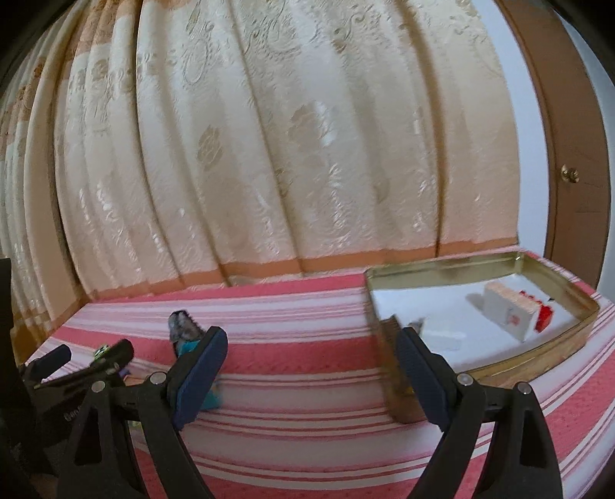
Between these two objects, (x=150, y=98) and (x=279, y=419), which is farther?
(x=150, y=98)

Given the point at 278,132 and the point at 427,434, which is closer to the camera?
the point at 427,434

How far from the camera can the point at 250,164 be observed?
34.8cm

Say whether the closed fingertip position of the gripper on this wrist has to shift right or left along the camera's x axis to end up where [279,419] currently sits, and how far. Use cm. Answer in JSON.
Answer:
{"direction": "left", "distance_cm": 2.7}

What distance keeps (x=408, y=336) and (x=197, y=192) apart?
1.454 ft

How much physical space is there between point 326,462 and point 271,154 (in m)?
0.42

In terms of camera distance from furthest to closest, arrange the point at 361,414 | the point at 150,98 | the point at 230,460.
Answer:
the point at 150,98 > the point at 361,414 > the point at 230,460

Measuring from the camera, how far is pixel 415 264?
0.31 metres

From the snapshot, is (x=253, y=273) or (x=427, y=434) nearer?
(x=427, y=434)

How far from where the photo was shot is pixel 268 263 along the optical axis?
16.90 inches

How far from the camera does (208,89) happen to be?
11.60 inches

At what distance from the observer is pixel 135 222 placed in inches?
14.58

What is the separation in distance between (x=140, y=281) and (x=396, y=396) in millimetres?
546

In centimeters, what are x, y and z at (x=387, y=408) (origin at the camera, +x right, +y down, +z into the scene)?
(6.5, 12.0, 16.4)

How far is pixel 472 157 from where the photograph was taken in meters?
0.34

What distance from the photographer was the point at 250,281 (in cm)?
45.8

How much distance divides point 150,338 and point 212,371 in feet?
1.00

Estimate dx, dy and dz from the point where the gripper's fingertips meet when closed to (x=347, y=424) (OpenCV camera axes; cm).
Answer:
(2.9, 9.4, 3.0)

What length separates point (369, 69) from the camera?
301mm

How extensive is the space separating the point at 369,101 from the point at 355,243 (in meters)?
0.27

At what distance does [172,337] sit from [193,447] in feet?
0.41

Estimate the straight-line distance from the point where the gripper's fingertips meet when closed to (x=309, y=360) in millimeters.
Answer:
129

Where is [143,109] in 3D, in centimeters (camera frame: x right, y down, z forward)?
(-30.5, -28.4, 27.7)

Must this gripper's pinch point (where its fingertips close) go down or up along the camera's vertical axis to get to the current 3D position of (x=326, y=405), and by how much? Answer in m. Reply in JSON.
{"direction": "down", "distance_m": 0.087}

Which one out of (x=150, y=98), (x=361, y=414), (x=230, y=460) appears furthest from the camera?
(x=150, y=98)

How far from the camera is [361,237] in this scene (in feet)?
1.36

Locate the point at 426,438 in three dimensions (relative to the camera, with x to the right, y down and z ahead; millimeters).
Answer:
(89, 134, 128)
